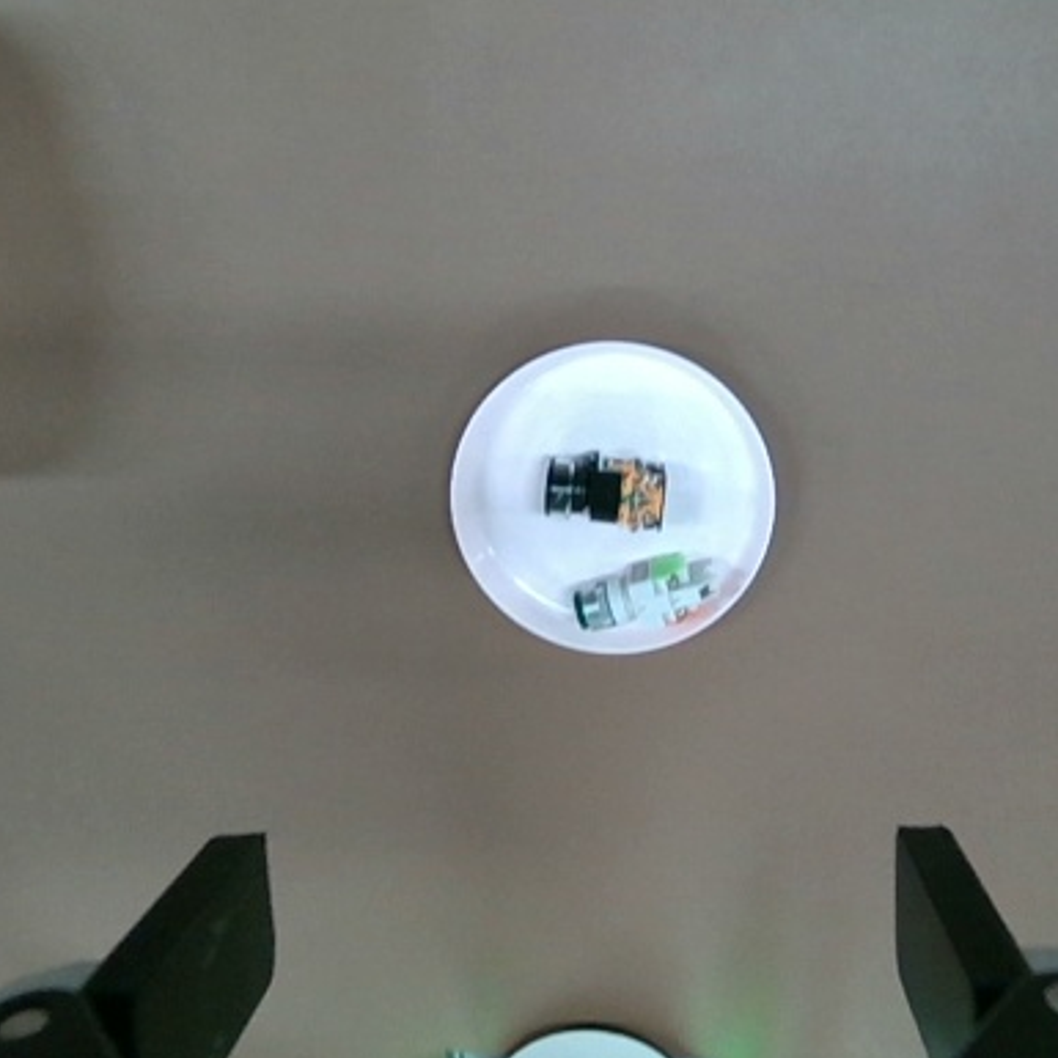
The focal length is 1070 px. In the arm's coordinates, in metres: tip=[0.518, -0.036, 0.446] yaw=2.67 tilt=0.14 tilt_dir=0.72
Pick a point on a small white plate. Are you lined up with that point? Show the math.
Small white plate: at (630, 402)
Spot straight below the gripper: (665, 377)
Gap right in the picture: about -0.020 m
Gap up in the picture: about -0.014 m
Picture right, in the arm's axes = (cos(yaw), sin(yaw)) = (cos(2.67), sin(2.67)) = (-0.891, 0.454)
Picture up, in the arm's axes = (-sin(yaw), cos(yaw)) = (-0.454, -0.891)
Move = gap right * picture right + gap up * picture up = -0.020 * (-0.891, 0.454) + (-0.014) * (-0.454, -0.891) = (0.024, 0.003) m
Target = tip + move = (0.518, -0.036) + (0.024, 0.003) = (0.542, -0.033) m
Distance to move = sqrt(0.024^2 + 0.003^2) = 0.024 m
Lined up (within 0.02 m)? 0.024 >= 0.02, so no
